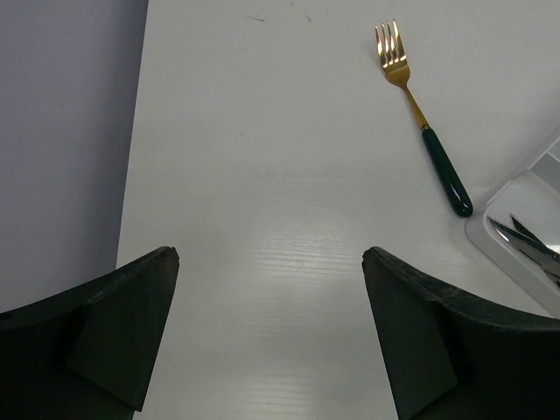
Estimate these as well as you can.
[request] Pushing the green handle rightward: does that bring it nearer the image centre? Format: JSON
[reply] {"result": "no"}
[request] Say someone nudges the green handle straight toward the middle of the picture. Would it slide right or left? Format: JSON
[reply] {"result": "left"}
